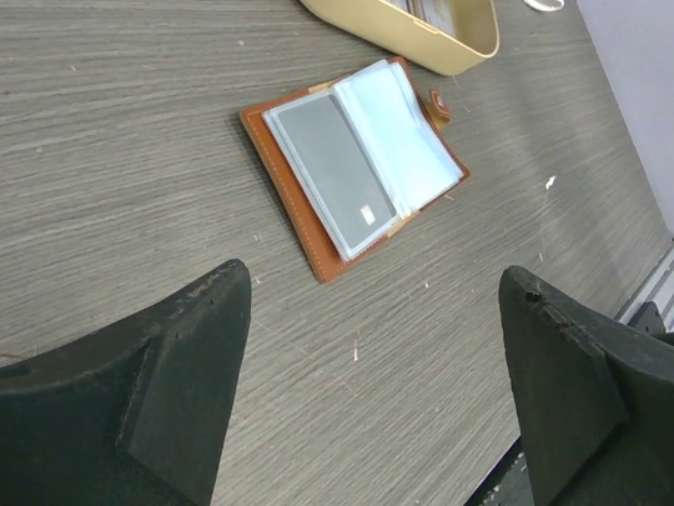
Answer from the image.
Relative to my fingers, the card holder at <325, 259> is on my left.
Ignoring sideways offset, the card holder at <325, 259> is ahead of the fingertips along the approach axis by 8.8 cm.
